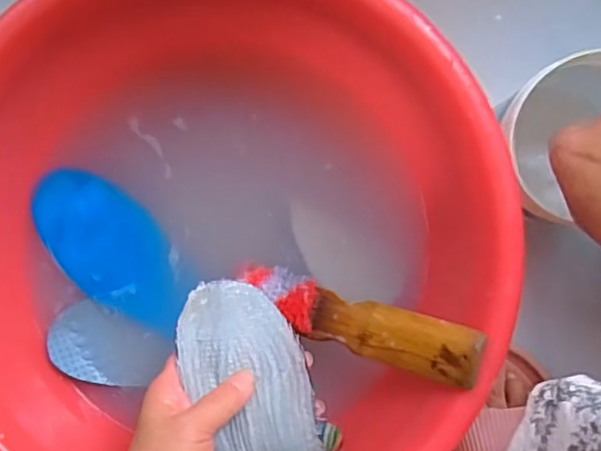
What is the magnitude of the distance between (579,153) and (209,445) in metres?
0.273

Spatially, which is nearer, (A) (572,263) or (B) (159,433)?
(B) (159,433)

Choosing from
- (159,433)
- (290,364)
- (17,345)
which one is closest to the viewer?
(159,433)

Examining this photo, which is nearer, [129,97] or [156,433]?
[156,433]

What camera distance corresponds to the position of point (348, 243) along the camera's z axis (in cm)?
49.2

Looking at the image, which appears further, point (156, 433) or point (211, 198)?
point (211, 198)

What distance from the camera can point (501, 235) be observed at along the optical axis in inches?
15.48

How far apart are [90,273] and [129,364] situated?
0.278 ft

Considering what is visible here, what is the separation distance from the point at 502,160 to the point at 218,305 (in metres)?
0.207

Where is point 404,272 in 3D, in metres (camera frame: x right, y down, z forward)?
(0.082, 0.039, 0.489)

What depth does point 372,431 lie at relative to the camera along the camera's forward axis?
1.423 ft

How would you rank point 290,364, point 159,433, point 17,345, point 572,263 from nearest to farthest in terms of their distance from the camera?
point 159,433 < point 290,364 < point 17,345 < point 572,263

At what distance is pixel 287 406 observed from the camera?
0.369m

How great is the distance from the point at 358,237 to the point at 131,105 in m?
0.213

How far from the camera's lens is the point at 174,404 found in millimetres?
359

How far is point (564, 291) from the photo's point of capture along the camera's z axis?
21.33 inches

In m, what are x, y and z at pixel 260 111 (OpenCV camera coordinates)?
(-0.034, -0.090, 0.487)

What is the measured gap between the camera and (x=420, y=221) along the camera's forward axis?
1.575 ft

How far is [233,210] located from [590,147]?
25.8 cm

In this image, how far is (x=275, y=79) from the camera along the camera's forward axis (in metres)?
0.478

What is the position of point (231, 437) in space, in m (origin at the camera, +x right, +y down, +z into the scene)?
(-0.044, 0.136, 0.371)

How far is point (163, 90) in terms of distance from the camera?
48.4cm

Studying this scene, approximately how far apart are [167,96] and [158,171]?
0.197 feet
